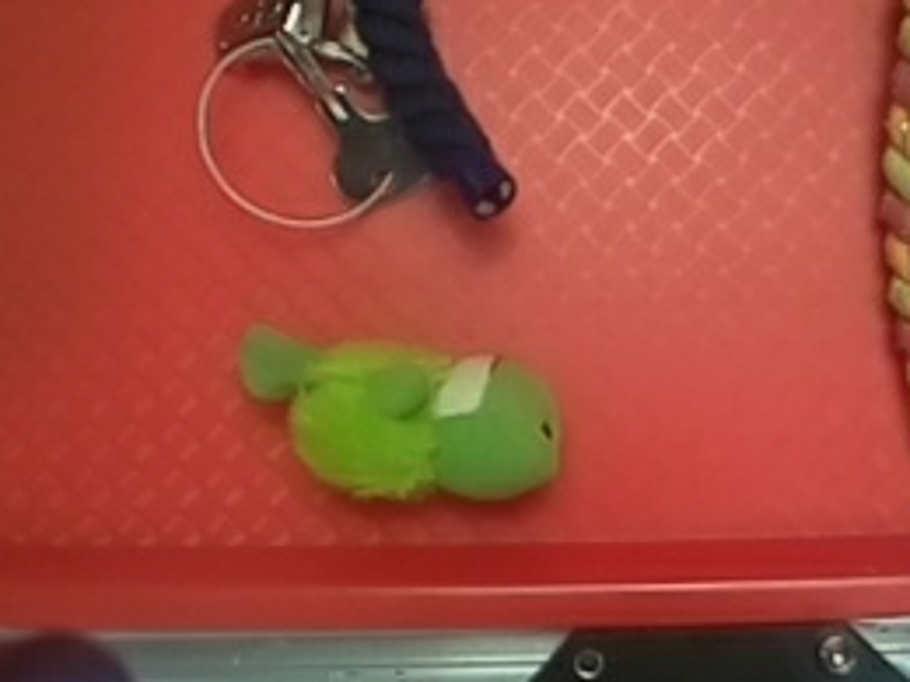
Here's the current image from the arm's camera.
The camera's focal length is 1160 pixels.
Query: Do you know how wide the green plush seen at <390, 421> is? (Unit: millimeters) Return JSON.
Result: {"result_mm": 33}
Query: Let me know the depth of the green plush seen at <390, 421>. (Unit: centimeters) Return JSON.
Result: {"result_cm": 24.8}
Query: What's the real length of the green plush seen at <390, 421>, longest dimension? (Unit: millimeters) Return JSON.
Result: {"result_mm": 59}
